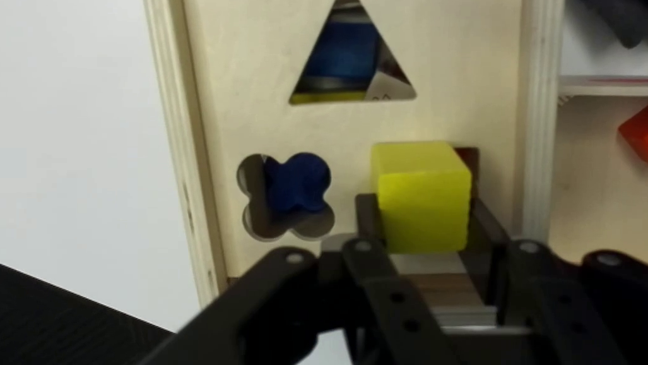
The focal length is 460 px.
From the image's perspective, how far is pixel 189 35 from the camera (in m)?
0.17

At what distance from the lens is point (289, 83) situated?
175mm

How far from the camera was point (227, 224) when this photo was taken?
0.643 feet

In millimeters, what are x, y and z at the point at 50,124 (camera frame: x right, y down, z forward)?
(-199, -43, 341)

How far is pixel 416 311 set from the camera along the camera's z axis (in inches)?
3.69

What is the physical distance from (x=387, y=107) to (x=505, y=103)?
0.04 m

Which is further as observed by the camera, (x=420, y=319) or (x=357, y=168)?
(x=357, y=168)

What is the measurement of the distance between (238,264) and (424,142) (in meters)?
0.10

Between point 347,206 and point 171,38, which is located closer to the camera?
point 171,38

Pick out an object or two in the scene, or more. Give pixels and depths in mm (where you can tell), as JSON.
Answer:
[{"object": "shape sorting box", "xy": [462, 40], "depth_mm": 163}, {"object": "yellow block", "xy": [424, 201], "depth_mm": 158}, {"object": "cut-out", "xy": [470, 163]}]

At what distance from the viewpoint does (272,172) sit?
26.8 centimetres

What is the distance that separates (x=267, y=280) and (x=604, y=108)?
264 millimetres

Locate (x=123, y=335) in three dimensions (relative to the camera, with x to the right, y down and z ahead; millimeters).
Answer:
(-767, 585, 1802)

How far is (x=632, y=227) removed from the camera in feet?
1.00

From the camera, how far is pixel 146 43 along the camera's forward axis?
313 mm

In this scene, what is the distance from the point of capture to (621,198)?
0.30 m

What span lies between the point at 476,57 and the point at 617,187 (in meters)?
0.20

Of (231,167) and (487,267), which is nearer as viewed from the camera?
(487,267)
